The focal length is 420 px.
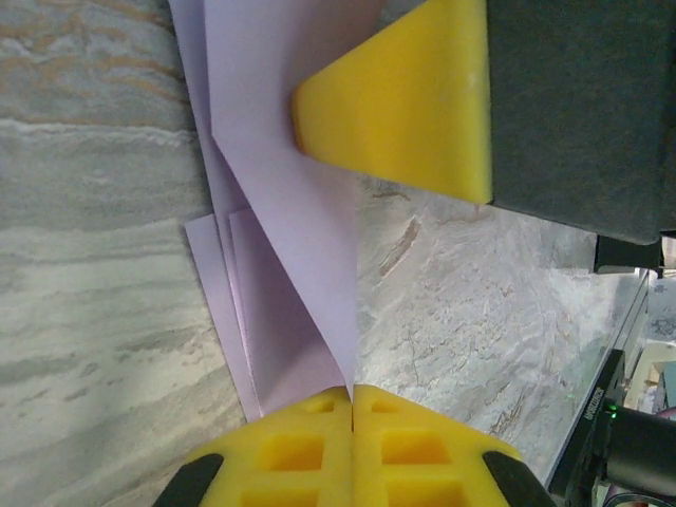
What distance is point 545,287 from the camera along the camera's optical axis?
236 millimetres

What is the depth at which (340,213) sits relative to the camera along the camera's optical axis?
10.4 cm

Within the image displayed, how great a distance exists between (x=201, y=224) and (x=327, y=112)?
0.107ft

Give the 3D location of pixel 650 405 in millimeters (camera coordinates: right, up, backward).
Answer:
(340, -167, -454)

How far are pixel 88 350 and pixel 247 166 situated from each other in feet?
0.141

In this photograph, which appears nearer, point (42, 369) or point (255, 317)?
point (42, 369)

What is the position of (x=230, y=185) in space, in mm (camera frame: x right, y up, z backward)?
(-22, 14, -82)

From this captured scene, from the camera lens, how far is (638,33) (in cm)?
6.1

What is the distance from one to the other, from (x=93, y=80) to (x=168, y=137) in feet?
0.045

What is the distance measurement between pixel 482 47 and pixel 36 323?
7.9 cm

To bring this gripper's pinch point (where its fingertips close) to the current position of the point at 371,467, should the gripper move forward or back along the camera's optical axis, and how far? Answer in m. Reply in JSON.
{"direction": "back", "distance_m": 0.033}

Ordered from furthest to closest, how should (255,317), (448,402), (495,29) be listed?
(448,402)
(255,317)
(495,29)

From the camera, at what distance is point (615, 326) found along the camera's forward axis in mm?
404

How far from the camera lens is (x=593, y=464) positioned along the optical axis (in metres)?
0.318

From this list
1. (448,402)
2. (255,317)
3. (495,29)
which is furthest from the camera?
(448,402)

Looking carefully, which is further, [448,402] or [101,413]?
[448,402]

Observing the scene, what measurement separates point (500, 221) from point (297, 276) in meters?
0.120

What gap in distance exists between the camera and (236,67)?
7.9cm

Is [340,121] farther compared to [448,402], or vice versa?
[448,402]

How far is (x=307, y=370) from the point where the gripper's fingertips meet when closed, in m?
0.014

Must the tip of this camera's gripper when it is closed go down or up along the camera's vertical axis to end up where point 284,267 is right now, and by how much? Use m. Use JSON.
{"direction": "up", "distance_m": 0.032}

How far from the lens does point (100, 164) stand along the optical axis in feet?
0.215

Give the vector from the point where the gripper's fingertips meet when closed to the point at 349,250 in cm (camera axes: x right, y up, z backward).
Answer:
(0.0, 3.6, -1.5)

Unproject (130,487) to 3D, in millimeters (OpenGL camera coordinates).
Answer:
(-38, -42, -73)

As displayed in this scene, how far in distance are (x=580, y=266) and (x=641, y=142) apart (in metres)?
0.253

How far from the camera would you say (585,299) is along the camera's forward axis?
309 mm

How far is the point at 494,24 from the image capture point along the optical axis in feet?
0.202
